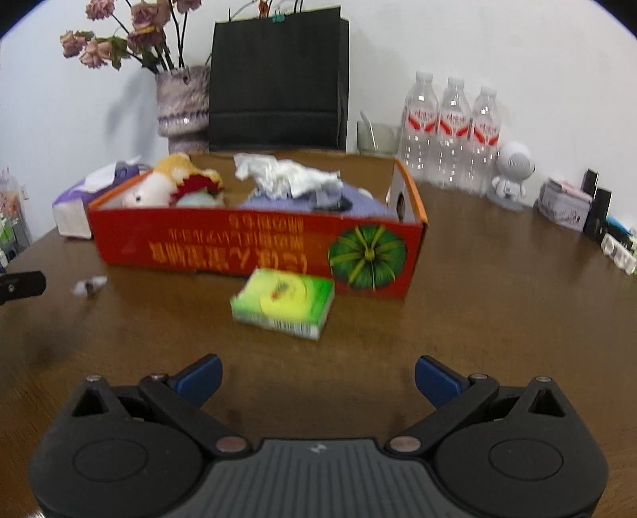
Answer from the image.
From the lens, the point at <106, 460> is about 4.1cm away.
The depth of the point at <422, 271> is 27.7cm.
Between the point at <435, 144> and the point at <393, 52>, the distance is 20.8cm.
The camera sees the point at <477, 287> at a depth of 26.1cm.
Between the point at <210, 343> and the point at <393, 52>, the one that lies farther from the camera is the point at <393, 52>.
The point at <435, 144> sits 47.5cm from the camera.
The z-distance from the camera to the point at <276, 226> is 21.4cm.
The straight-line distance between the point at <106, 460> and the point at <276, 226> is 19.2cm.
